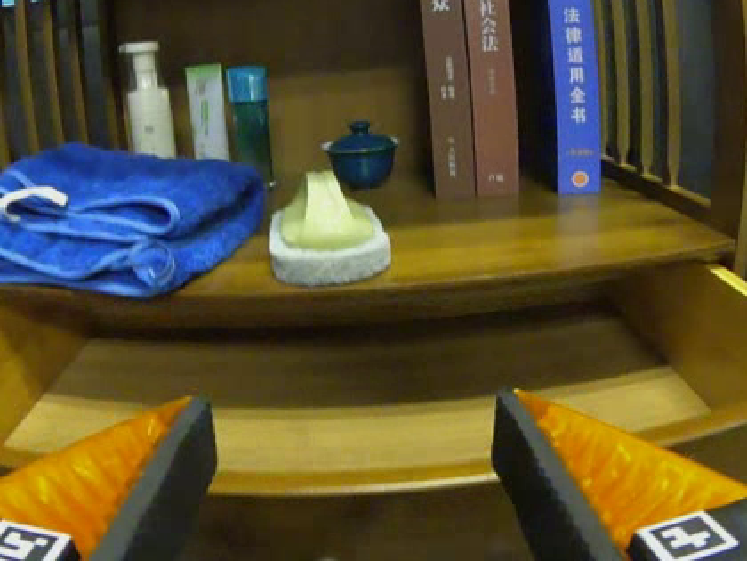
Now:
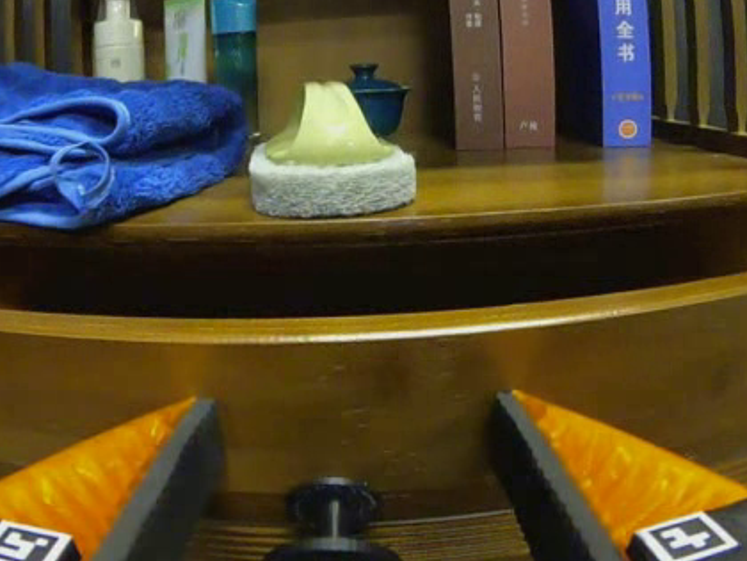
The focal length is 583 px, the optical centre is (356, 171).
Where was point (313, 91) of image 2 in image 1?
[313, 184]
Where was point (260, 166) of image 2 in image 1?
[277, 247]
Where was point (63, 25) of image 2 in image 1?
[96, 80]
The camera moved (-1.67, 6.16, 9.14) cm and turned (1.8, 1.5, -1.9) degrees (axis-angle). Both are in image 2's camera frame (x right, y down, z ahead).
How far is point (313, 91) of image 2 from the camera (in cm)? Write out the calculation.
Same point in image 1: (313, 184)
Lens distortion: too large to triangulate
Depth by eye ≈ 25.6 cm
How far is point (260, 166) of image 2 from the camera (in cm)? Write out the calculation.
Same point in image 1: (277, 247)
Lens distortion: too large to triangulate
Depth by eye ≈ 24.4 cm
